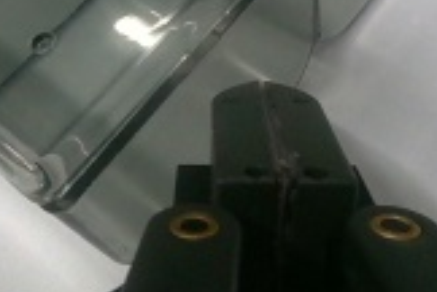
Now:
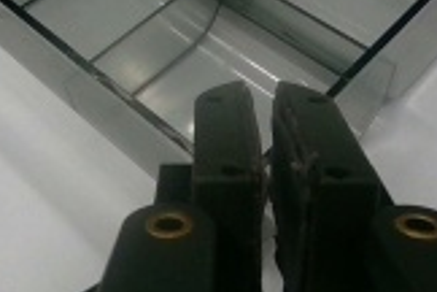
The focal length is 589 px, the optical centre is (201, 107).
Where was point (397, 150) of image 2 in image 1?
[347, 103]
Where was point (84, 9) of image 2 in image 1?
out of view
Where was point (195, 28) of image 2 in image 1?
out of view
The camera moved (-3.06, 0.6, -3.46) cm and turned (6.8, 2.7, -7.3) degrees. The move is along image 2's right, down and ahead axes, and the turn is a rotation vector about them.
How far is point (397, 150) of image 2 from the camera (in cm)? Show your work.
Same point in image 1: (347, 103)
Lens distortion: small
Corrected for the turn = (347, 103) rotated by (-6.8, -2.7, 7.3) degrees = (314, 190)
Disparity in x = 314 - 397 = -83 px
Pixels from centre = 314 - 201 = 113 px
Depth = (focal length * move right - pixels from centre * move ahead) / disparity = (589 * (-3.06) - 113 * (-3.46)) / (-83) = (-1802.34 - (-390.98)) / (-83) = -1411.36 / (-83) = 17.0 cm
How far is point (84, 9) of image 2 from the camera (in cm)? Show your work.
Same point in image 1: out of view, so can't triangulate
Depth ≈ 20.3 cm
